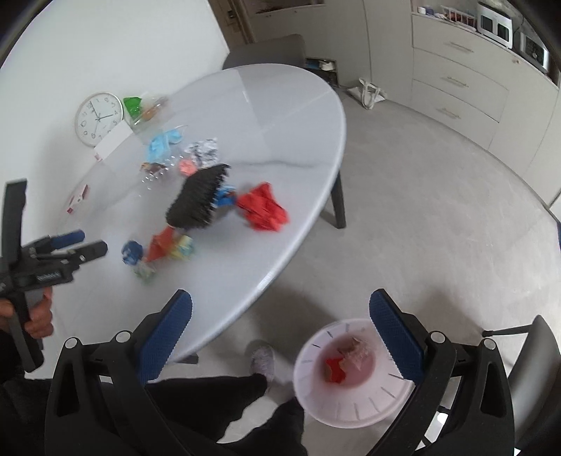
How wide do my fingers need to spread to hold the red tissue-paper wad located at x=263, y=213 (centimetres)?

4.4 cm

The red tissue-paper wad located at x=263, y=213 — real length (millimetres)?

63 mm

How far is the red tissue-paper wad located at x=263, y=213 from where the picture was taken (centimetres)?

26.3 cm

